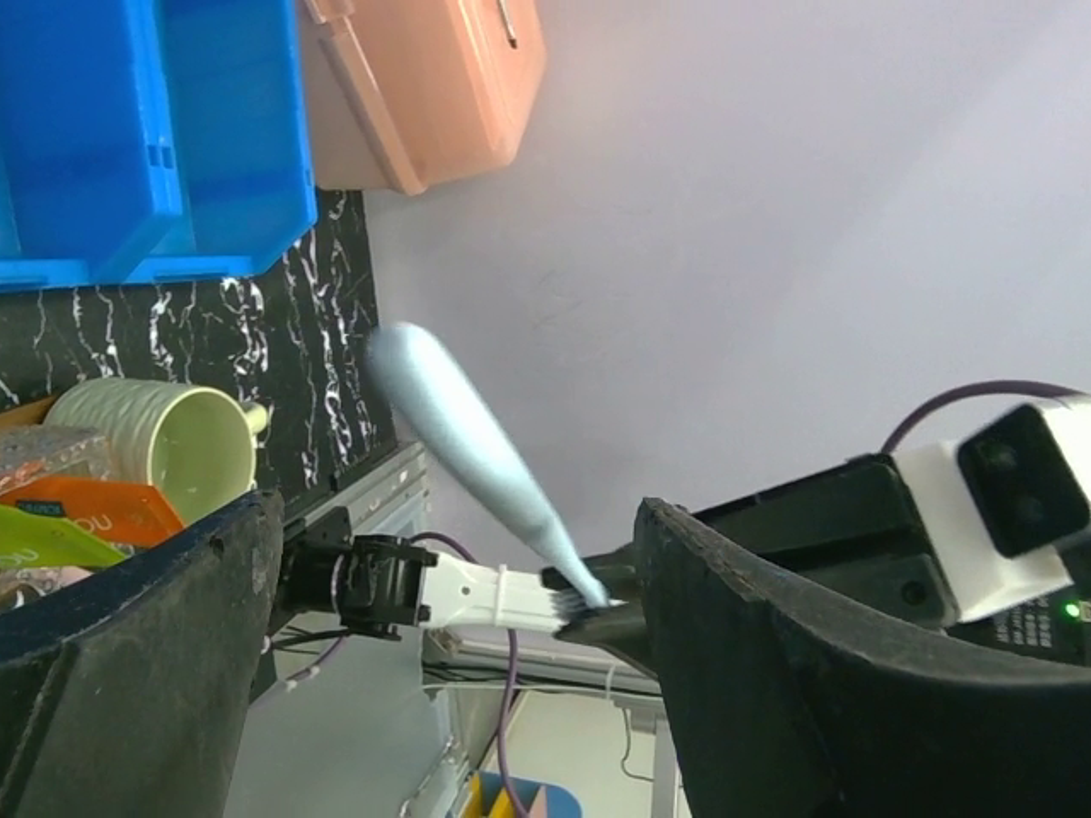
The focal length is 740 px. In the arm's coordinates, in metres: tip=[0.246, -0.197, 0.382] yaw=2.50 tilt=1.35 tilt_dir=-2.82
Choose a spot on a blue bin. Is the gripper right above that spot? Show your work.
Blue bin: pixel (89, 152)
Where the gripper would land: left of the image
Gap right in the image ≈ 0.159 m
Gap up in the image ≈ 0.180 m
Image right, in the arm's axes = (cos(yaw), sin(yaw)) = (cos(2.50), sin(2.50)) = (-0.801, 0.598)
Image up, in the arm's axes = (-sin(yaw), cos(yaw)) = (-0.598, -0.801)
Move = gap right * image right + gap up * image up = 0.159 * (-0.801, 0.598) + 0.180 * (-0.598, -0.801) = (-0.235, -0.049) m
Goal = tip + move = (0.246, -0.197) + (-0.235, -0.049) = (0.011, -0.246) m
Distance to move = sqrt((-0.235)^2 + (-0.049)^2) = 0.240 m
Lined up (within 0.02 m)? 0.240 >= 0.02, so no
